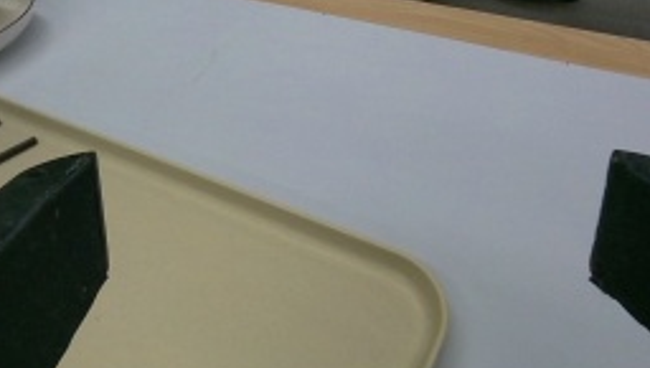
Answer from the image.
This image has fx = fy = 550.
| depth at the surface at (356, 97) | 37.4cm. |
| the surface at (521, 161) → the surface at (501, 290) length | 9.4cm. |
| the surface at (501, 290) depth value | 25.8cm. |
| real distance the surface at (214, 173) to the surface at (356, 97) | 11.4cm. |
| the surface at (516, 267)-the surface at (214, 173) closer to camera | The surface at (516, 267). |
